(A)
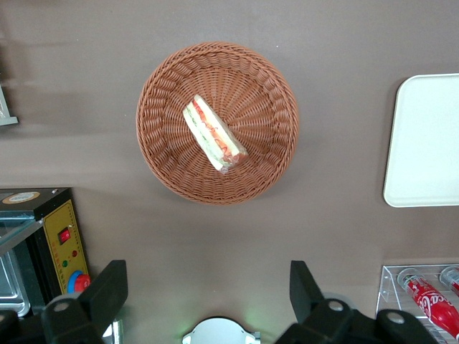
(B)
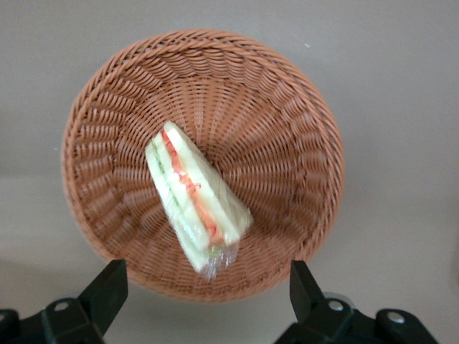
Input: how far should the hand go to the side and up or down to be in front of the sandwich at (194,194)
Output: 2.1 centimeters to the left; 2.1 centimeters up.
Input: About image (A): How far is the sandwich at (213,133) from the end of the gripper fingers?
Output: ~32.7 centimeters.
